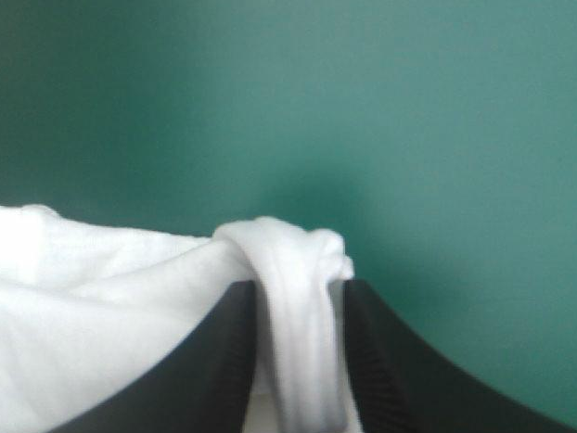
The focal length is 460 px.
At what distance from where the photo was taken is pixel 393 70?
0.16m

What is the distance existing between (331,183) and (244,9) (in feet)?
0.23

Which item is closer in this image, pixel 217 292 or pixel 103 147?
pixel 217 292

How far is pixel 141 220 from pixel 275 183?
0.168 ft

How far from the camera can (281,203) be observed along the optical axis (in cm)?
16.4

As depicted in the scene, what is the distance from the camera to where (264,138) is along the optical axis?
16.3 cm

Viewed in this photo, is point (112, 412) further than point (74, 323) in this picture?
No

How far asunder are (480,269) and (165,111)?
125mm

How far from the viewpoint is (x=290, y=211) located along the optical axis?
0.16 metres

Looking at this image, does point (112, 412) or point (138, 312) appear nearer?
point (112, 412)

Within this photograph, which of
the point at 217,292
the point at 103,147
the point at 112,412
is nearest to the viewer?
the point at 112,412

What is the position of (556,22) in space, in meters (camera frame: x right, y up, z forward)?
(0.091, 0.066, 0.154)

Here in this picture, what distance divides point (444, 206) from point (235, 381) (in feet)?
0.33

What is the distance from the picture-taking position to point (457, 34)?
0.16 meters

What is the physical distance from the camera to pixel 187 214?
0.17 metres

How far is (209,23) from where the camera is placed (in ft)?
0.53

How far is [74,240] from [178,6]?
0.09 metres

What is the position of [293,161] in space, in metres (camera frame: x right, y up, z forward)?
(0.002, 0.020, 0.163)

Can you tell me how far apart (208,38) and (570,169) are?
134 mm

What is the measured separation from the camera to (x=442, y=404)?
6.8cm

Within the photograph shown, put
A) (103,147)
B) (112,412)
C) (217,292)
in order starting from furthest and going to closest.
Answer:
(103,147), (217,292), (112,412)

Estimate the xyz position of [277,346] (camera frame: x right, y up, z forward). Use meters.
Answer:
(-0.002, -0.030, 0.108)

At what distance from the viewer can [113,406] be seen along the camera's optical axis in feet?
0.23
